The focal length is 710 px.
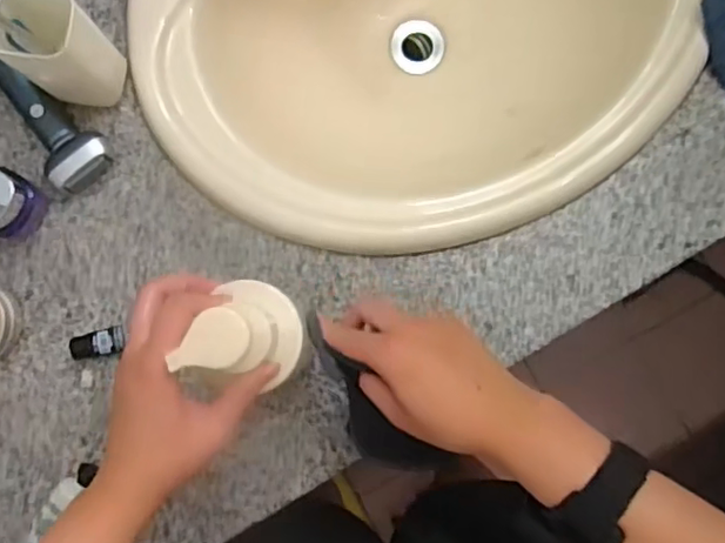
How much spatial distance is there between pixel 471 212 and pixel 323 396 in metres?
0.20

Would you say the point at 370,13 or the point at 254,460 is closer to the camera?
the point at 254,460

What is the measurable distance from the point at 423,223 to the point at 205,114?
0.697ft

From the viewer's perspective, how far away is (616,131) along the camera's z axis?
59.5 cm

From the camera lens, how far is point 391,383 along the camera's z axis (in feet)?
1.48

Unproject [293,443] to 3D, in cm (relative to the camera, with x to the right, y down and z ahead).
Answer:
(-5.8, 14.2, 58.8)

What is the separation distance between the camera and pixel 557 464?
0.41m

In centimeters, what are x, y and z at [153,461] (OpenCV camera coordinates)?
(-12.3, 11.1, 41.4)

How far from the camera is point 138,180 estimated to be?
0.61 meters

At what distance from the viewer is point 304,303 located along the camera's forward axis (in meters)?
0.60

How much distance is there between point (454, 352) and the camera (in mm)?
453

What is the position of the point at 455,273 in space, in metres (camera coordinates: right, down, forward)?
(0.077, 0.001, 0.597)

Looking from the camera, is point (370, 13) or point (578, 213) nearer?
point (578, 213)

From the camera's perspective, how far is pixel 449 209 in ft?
1.96

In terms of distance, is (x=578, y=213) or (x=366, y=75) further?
(x=366, y=75)

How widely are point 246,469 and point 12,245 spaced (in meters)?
0.28

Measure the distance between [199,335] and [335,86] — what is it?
17.46 inches

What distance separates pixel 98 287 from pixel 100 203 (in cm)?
7.3

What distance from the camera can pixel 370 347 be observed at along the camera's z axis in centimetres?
46.2

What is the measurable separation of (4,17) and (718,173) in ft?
1.90

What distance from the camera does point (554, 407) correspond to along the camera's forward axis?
1.426 feet
